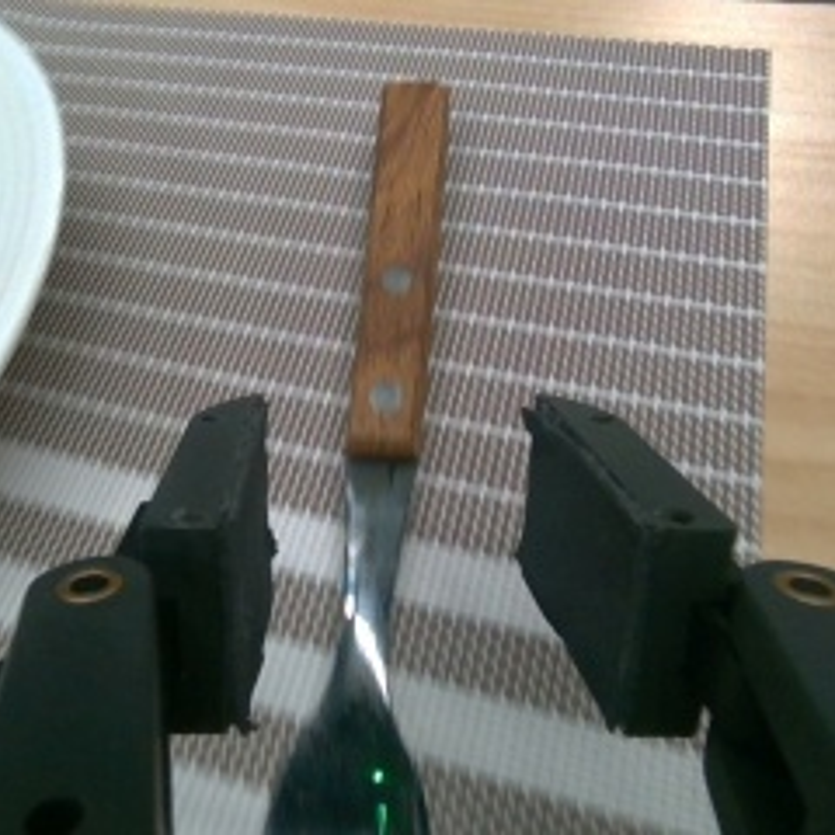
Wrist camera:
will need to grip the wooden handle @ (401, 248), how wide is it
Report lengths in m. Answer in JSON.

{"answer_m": 0.014}

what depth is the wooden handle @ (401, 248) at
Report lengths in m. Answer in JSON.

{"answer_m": 0.154}

